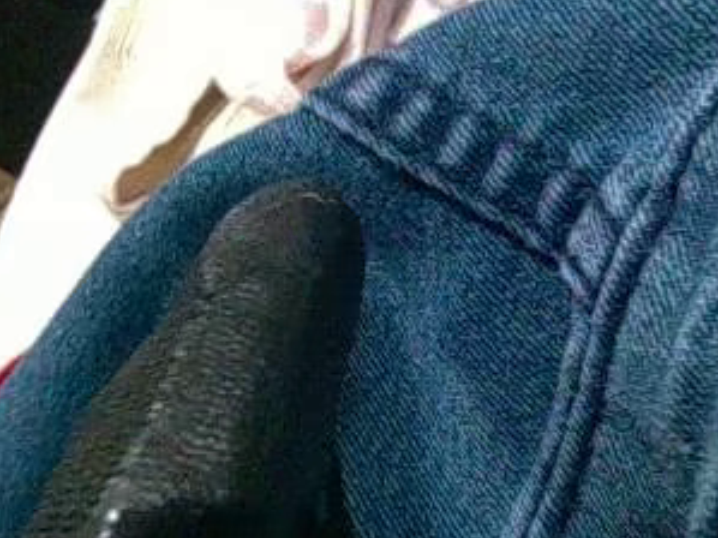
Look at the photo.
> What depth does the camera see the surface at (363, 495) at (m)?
Roughly 0.107 m from the viewpoint.
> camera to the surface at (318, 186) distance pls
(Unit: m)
Depth: 0.107 m.
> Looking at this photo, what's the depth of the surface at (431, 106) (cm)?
The depth is 10.5 cm.
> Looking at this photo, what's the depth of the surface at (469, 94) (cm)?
Its depth is about 10.3 cm.
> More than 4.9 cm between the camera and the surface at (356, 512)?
Yes.
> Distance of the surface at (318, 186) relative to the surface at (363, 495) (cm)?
Roughly 3.3 cm.
